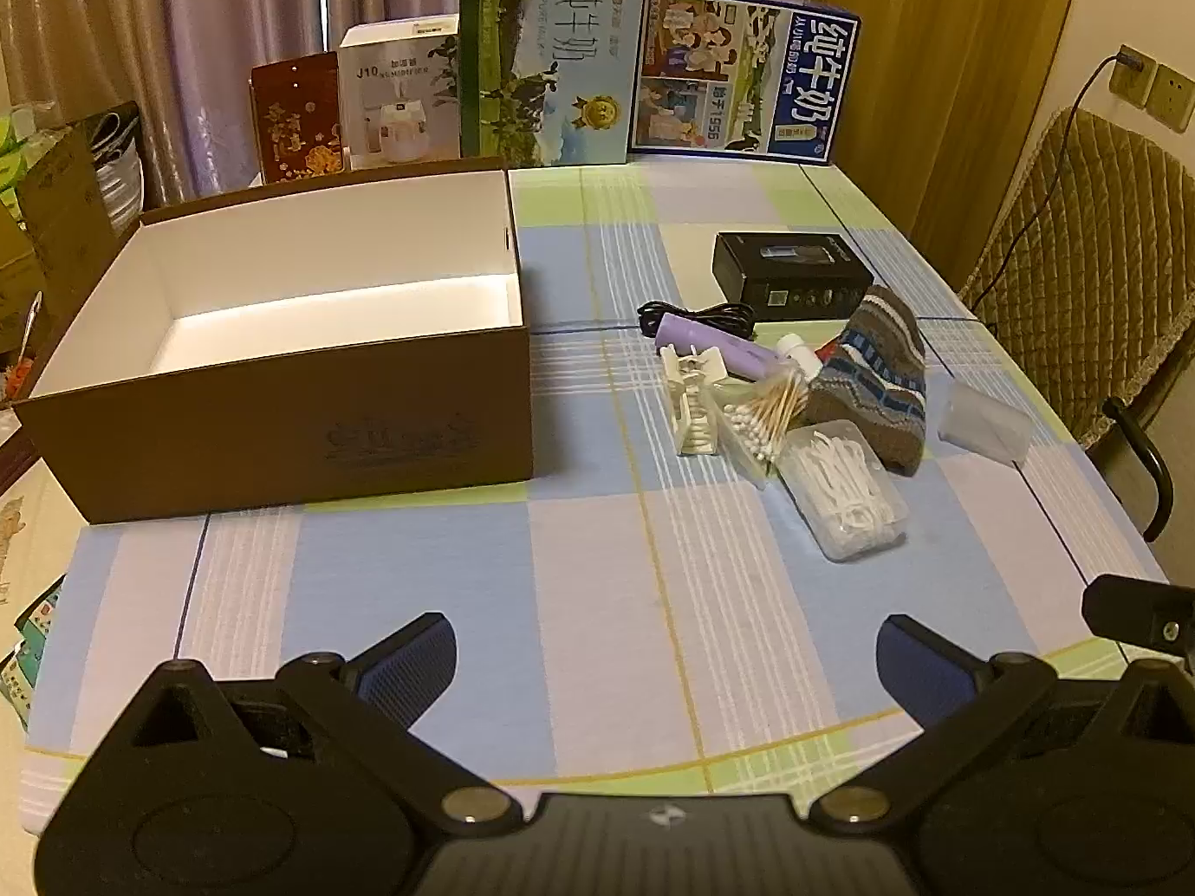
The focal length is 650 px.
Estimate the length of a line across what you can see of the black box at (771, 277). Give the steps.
Real size ≈ 14.2 cm
Endpoints: (715, 277), (873, 277)
Size in the image = 873 - 715 = 158 px
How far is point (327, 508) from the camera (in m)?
0.36
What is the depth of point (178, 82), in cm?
105.4
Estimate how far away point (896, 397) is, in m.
0.46
